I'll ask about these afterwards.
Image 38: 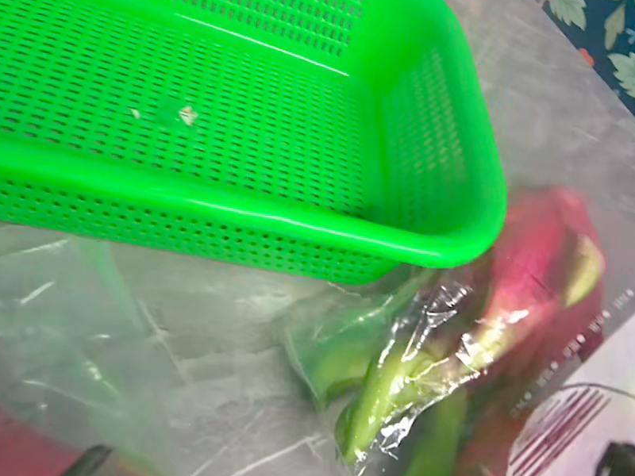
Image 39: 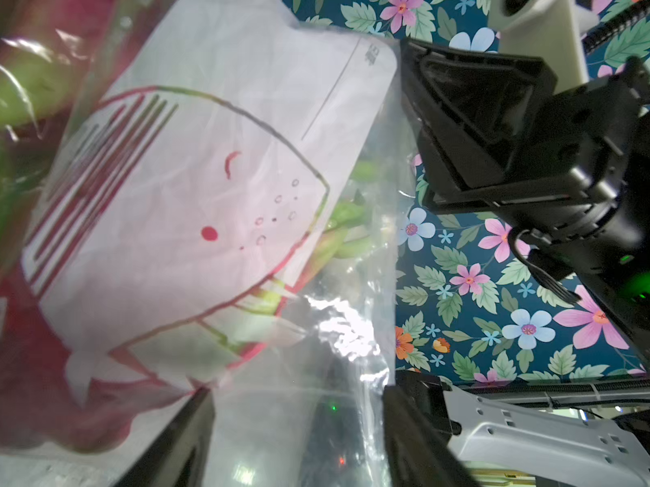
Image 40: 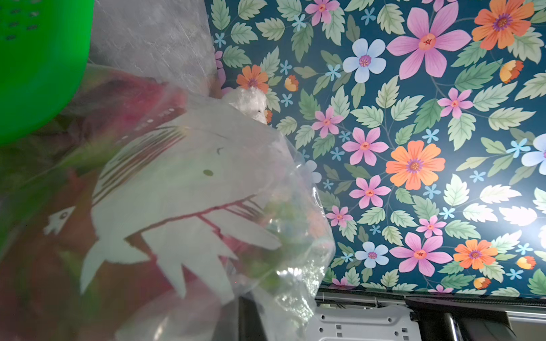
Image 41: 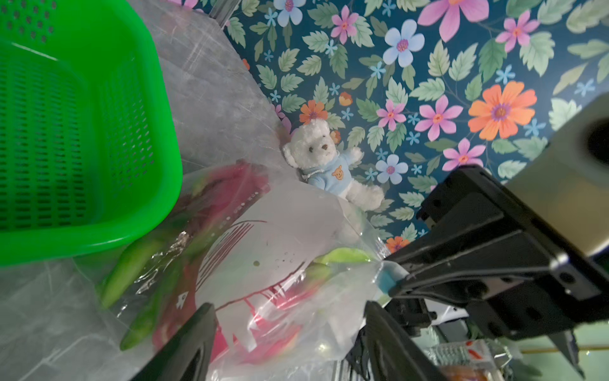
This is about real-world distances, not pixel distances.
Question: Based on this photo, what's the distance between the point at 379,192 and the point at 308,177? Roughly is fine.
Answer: ~9 inches

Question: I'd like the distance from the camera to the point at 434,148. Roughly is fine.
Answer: ~23 inches

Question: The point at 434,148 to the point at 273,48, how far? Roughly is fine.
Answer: ~21 inches

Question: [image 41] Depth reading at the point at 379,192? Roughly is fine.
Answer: ~24 inches

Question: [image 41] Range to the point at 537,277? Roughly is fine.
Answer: ~4 inches

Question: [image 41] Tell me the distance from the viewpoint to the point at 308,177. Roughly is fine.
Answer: ~22 inches

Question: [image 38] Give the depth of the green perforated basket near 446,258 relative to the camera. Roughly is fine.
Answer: ~10 inches

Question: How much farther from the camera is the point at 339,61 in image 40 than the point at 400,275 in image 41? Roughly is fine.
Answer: 18 inches

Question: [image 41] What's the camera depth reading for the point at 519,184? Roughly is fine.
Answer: ~5 inches

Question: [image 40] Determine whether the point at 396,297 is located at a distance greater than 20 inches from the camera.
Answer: yes

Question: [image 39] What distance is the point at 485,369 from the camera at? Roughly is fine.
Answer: ~26 inches

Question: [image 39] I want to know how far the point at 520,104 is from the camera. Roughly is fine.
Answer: ~5 inches

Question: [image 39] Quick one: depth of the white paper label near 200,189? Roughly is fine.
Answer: ~4 inches

